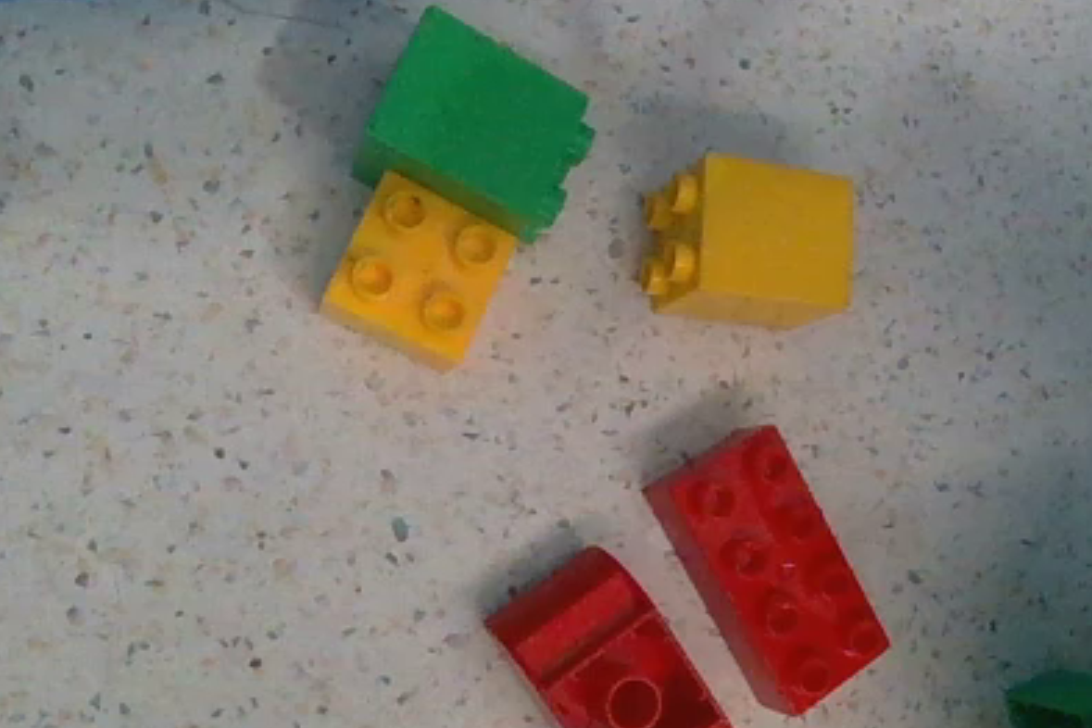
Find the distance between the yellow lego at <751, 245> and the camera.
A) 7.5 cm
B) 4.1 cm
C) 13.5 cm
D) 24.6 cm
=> D)
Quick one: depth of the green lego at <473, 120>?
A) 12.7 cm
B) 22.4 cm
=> B)
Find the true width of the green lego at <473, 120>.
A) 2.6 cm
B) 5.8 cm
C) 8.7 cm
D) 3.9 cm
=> D)
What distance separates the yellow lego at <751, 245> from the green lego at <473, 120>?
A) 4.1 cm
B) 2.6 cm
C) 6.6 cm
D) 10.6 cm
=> C)
